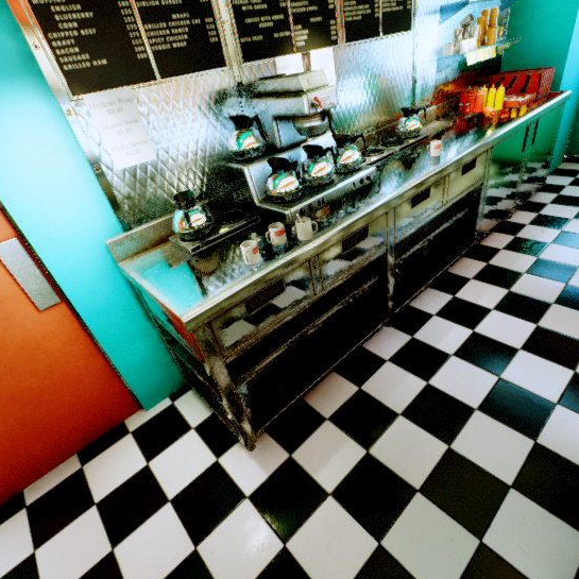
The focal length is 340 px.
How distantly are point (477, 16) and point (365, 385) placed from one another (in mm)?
4120

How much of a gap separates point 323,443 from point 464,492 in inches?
31.7

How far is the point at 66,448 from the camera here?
2.34 m

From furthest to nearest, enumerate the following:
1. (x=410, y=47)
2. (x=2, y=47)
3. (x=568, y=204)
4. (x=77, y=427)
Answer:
1. (x=568, y=204)
2. (x=410, y=47)
3. (x=77, y=427)
4. (x=2, y=47)

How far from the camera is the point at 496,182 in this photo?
3.30m

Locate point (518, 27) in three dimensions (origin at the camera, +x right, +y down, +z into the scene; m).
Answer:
(2.75, -3.13, 4.02)

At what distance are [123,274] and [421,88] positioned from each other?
3.31 metres

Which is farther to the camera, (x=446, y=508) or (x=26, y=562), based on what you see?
(x=26, y=562)

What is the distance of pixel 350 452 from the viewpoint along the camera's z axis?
79.6 inches

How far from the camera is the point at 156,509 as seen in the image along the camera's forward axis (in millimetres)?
1971

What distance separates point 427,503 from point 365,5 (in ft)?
11.3

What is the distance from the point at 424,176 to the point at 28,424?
9.97ft

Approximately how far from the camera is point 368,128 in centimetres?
311

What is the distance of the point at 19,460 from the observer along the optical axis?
2.17 meters

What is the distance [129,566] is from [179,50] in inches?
109

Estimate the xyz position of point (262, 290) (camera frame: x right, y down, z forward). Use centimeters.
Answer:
(-13, 1, 175)

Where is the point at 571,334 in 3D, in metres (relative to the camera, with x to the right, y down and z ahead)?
(2.08, 0.33, 2.42)

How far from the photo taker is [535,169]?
3.95 metres

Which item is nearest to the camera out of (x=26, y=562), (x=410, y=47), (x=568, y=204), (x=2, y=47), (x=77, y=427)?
(x=2, y=47)

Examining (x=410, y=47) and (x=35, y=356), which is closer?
(x=35, y=356)

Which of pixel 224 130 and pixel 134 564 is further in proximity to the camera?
pixel 224 130

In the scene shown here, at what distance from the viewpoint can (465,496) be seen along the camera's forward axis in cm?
170

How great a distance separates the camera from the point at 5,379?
1.99 meters
